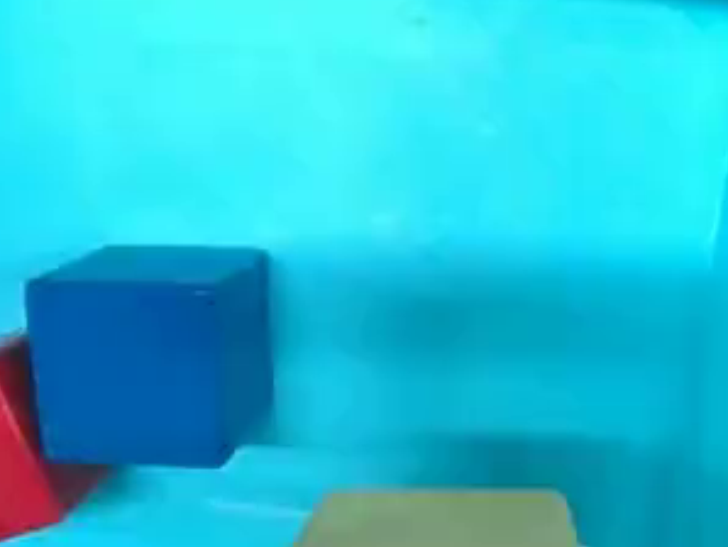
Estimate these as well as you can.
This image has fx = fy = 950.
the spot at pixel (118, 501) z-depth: 31.4 cm
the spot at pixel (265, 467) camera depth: 30.3 cm
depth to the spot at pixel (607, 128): 26.4 cm
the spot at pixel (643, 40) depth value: 25.7 cm
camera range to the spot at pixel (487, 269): 27.8 cm
